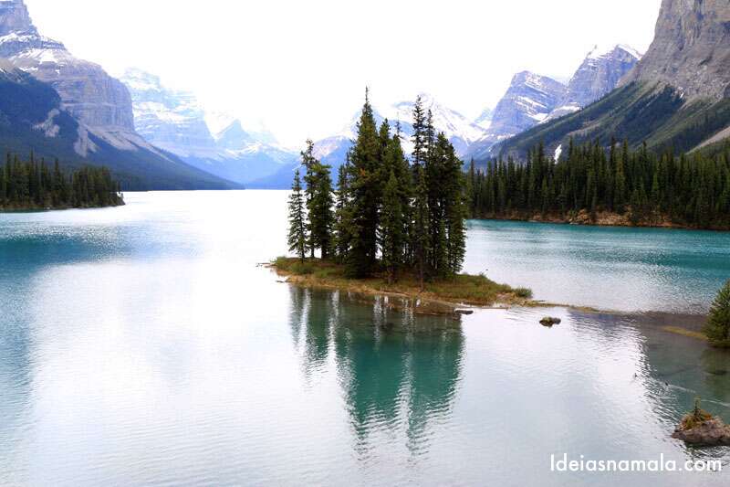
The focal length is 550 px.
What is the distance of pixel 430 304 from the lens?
61.0 m

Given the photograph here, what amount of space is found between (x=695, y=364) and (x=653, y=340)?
6.60 m

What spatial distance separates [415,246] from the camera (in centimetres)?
6944

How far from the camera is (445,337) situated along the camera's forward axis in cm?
4859

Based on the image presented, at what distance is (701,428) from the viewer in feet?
94.9

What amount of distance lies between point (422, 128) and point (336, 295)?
23664 mm

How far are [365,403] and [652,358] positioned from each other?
2311 cm

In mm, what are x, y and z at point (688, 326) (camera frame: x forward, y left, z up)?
(51094, -30153, -7740)

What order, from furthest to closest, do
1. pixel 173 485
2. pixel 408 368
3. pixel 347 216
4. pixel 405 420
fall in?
pixel 347 216 > pixel 408 368 > pixel 405 420 > pixel 173 485

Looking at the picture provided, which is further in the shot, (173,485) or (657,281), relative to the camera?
(657,281)

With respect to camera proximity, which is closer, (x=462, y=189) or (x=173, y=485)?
(x=173, y=485)

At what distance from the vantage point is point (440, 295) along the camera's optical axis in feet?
211

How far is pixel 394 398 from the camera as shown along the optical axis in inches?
1401

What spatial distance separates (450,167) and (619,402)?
128ft

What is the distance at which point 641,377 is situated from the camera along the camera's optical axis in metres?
38.1

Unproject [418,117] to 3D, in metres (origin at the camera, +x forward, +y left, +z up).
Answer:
(67.81, -6.60, 15.58)

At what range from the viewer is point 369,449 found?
29.0 metres

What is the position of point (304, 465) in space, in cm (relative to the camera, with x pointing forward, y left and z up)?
(2702, 299, -1093)

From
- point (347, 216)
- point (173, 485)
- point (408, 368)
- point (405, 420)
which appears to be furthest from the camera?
point (347, 216)

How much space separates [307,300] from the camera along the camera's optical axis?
64500 millimetres

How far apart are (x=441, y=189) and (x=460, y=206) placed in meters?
3.49

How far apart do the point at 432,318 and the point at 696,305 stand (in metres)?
29.9

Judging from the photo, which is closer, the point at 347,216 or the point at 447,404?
the point at 447,404
